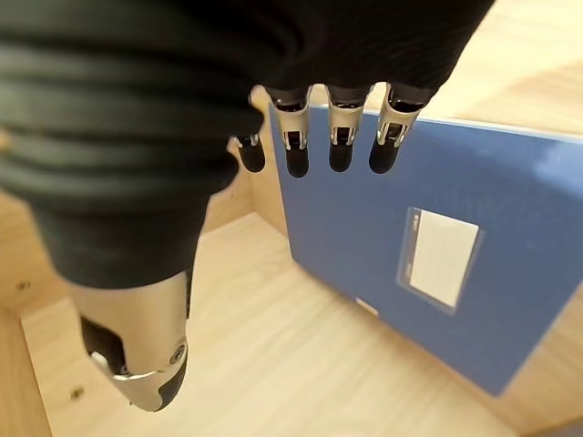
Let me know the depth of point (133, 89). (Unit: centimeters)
Its depth is about 4.2 centimeters.
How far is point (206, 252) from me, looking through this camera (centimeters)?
That's 50.8 centimeters.
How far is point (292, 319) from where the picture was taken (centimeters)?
I'd estimate 41.3 centimeters.
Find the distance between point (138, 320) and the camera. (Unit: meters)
Roughly 0.063 meters from the viewpoint.
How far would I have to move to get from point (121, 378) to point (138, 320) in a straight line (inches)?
The distance is about 0.9 inches.
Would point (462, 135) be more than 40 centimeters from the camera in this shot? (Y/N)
N
